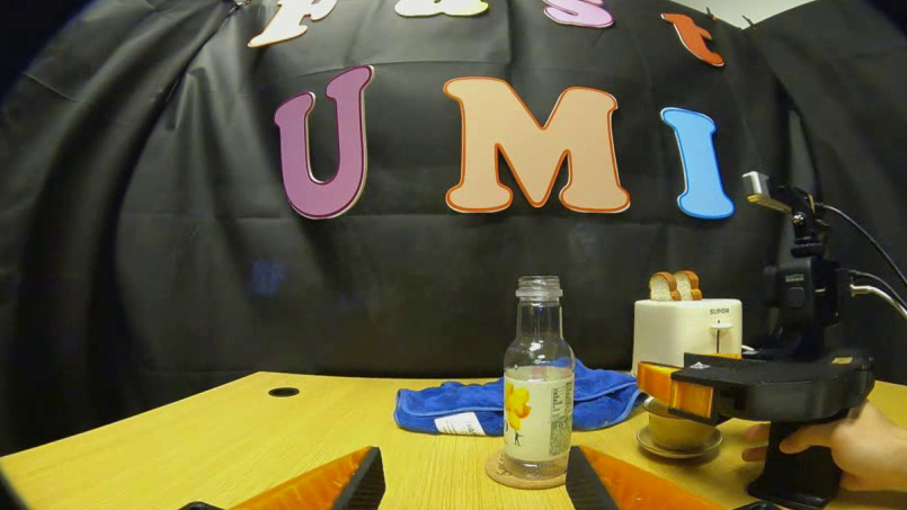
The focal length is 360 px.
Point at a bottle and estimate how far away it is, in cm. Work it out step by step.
Location: (540, 354)
Opposite edges: (504, 377), (574, 377)
Apparent size = 574 - 504 = 70 px
True size ≈ 5.6 cm
Distance from the camera = focal length * true size / apparent size = 360 * 5.6 / 70 = 28.8 cm
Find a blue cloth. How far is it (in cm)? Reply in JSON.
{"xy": [605, 387], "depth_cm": 43.7}
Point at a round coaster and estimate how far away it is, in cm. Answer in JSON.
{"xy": [495, 466], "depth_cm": 30.6}
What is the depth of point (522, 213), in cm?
61.1
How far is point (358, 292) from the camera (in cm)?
62.5
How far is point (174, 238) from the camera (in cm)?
58.4
